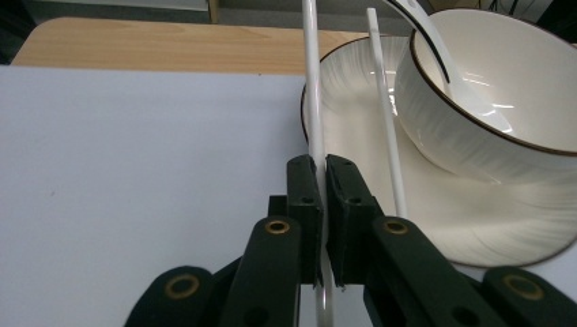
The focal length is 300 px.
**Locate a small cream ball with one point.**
I don't see the small cream ball anywhere in the frame.

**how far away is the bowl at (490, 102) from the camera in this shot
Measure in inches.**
approx. 8 inches

